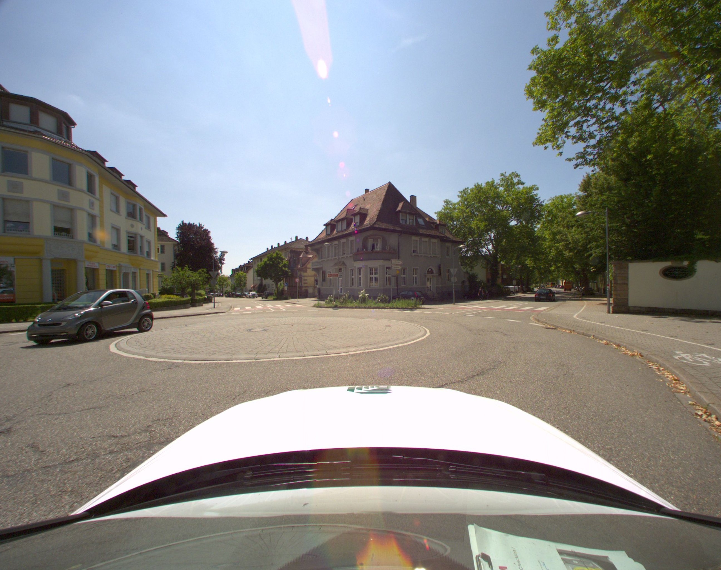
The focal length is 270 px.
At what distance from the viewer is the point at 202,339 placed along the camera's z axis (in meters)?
7.81

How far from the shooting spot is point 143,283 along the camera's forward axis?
30.7 m

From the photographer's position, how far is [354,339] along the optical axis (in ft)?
24.6

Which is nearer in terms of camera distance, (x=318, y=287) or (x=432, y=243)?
(x=432, y=243)

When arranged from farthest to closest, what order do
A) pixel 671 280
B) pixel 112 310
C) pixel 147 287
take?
1. pixel 147 287
2. pixel 671 280
3. pixel 112 310

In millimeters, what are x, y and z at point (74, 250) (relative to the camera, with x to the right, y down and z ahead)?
(-19914, -2208, 18445)

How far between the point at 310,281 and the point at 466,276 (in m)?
26.8

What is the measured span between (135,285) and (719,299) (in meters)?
44.1

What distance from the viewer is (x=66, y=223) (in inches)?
717

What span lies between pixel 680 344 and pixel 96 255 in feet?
105

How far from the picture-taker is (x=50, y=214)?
17.3 metres

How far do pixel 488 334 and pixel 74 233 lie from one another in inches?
1240

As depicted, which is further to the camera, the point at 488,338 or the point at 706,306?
the point at 706,306

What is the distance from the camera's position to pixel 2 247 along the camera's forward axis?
1600 cm

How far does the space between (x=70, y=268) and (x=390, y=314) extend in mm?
22278

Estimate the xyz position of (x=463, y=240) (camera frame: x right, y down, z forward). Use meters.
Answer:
(16.93, -7.33, 46.71)

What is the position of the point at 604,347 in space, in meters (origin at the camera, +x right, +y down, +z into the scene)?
(6.05, 1.60, 6.83)

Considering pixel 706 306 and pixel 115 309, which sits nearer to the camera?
pixel 115 309

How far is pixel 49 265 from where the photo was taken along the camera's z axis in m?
17.2

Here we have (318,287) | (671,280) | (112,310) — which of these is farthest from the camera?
(318,287)

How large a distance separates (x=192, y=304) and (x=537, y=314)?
1238 inches

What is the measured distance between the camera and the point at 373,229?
29.4m

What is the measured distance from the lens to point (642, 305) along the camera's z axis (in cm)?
1397
